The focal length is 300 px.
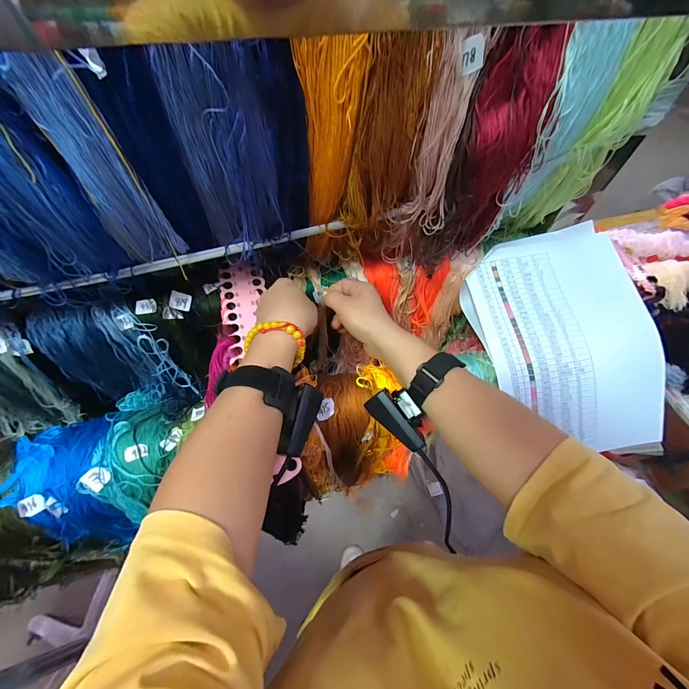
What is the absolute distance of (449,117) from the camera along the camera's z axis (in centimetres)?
26.4

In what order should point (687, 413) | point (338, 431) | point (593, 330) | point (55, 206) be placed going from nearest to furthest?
point (55, 206)
point (338, 431)
point (593, 330)
point (687, 413)

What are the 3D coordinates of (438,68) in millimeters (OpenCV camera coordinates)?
(75, -219, 240)

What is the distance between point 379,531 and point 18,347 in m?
1.216

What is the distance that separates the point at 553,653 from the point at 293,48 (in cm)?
40.0

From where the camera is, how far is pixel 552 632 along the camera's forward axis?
175 millimetres

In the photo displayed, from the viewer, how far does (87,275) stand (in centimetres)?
30.7

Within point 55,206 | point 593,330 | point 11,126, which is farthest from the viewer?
point 593,330

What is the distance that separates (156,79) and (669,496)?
6.670ft

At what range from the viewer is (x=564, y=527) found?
202 mm

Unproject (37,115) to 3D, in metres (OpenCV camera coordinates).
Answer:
(-0.204, -0.152, 0.202)

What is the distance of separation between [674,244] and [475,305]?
148.3 centimetres

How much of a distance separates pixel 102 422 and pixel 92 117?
29.9 cm

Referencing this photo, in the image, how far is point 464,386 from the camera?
0.943 ft

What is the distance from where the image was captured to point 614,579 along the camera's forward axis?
17.3cm

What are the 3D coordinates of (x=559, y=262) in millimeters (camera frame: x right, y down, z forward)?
(297, -113, 419)

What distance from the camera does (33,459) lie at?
1.034 feet

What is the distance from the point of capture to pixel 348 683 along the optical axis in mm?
178

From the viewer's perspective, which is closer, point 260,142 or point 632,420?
point 260,142

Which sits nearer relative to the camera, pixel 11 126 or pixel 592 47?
pixel 11 126

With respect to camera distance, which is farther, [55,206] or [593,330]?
[593,330]

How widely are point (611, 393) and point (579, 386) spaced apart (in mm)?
74

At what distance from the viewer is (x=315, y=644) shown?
212 millimetres
